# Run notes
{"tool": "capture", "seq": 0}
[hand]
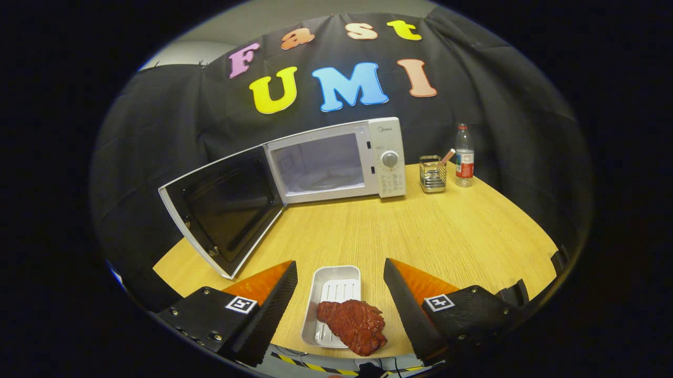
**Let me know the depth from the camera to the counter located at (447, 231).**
0.293 m

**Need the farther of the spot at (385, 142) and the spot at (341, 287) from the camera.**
The spot at (385, 142)

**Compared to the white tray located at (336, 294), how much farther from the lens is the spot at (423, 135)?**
0.499 m

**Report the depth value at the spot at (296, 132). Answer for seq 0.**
0.825 m

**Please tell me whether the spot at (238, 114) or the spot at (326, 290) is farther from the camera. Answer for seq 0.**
The spot at (238, 114)

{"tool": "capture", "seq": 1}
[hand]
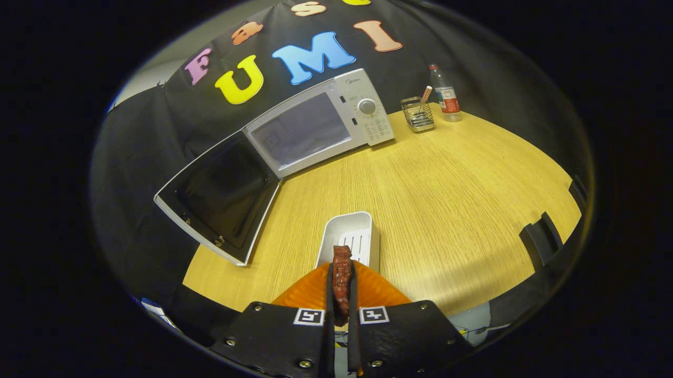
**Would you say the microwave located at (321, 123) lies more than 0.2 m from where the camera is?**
Yep

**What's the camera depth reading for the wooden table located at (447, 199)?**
0.228 m

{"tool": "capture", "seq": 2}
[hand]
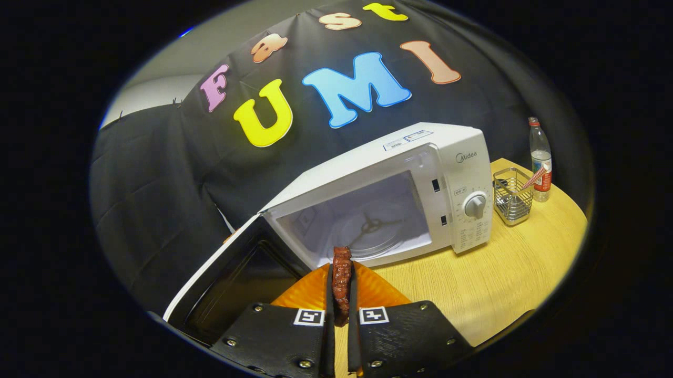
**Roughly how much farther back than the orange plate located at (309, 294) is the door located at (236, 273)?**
0.104 m

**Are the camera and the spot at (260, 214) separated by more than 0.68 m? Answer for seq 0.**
Nope

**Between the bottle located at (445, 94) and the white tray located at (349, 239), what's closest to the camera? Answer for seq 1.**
The white tray

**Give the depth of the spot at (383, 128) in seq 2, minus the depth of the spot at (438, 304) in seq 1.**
0.437 m

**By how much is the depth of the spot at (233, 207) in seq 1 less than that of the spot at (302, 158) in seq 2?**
0.355 m

